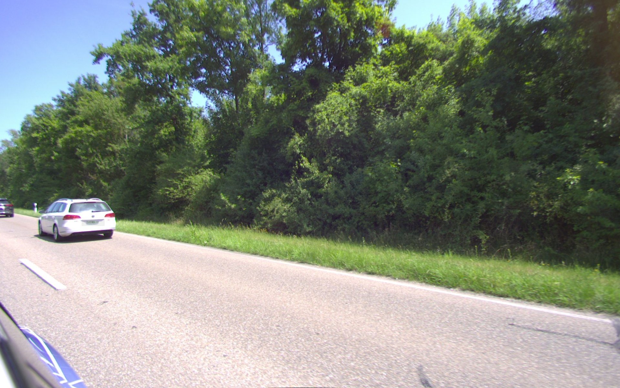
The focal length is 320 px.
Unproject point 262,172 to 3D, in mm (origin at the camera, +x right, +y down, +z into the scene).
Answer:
(-2007, -948, 15119)

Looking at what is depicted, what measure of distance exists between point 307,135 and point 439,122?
5174 millimetres

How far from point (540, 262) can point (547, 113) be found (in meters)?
4.86

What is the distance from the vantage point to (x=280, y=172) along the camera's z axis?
48.9 feet

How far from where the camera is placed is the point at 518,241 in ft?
28.0

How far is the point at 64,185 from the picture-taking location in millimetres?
42534

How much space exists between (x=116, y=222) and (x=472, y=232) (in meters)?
10.9

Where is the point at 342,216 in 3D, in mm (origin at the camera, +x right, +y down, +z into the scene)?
(1363, 821, 11736)

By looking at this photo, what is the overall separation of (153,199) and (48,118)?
130 feet

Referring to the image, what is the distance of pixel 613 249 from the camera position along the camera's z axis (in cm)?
722

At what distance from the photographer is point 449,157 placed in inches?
428

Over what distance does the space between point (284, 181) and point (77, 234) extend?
26.8ft

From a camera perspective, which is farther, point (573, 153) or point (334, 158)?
point (334, 158)

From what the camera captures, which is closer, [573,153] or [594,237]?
[594,237]

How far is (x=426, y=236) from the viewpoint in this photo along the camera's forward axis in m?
9.90

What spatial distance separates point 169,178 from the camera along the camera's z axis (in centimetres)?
1918

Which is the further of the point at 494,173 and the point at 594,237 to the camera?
the point at 494,173

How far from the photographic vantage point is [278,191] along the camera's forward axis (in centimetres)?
1382

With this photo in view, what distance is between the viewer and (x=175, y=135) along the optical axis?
23.7 m

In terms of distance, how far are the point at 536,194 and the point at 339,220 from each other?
19.2ft

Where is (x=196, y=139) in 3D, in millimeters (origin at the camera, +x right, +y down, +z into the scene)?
(-8919, -4250, 26390)

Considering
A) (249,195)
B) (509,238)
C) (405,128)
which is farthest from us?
(249,195)

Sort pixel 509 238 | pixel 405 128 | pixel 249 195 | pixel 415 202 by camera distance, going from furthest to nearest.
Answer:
pixel 249 195 → pixel 405 128 → pixel 415 202 → pixel 509 238
